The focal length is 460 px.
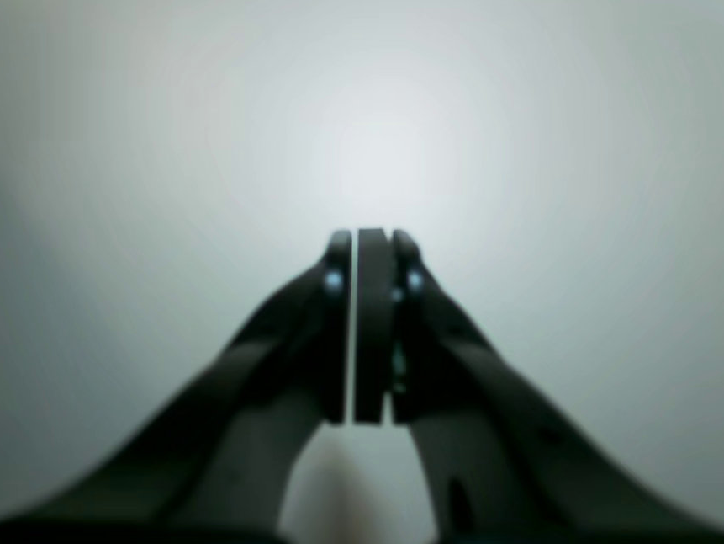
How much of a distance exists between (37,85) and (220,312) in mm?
179

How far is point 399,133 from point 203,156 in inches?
4.15

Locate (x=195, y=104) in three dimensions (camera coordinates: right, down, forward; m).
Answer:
(-0.092, -0.092, 0.255)

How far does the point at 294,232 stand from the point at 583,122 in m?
0.159

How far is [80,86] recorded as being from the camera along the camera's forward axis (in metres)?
0.264

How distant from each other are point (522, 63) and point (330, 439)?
0.218 m

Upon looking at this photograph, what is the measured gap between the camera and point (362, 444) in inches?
8.14

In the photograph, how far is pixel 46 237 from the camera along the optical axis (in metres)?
0.241

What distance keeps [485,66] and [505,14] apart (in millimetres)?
35

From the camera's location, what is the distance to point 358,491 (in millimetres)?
204

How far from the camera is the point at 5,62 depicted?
273 millimetres

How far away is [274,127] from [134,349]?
0.445 ft

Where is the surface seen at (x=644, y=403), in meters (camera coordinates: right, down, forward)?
(0.128, 0.060, 0.204)

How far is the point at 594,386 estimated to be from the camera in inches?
8.14

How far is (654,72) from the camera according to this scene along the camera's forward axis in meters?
0.242

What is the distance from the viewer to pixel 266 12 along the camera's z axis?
268 mm

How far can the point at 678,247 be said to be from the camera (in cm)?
21.9

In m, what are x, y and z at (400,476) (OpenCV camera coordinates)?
(0.018, 0.093, 0.205)
